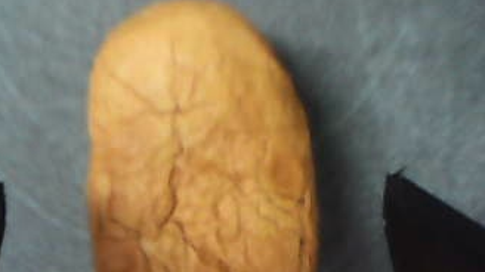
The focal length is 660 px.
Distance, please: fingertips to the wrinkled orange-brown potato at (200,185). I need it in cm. 1.5
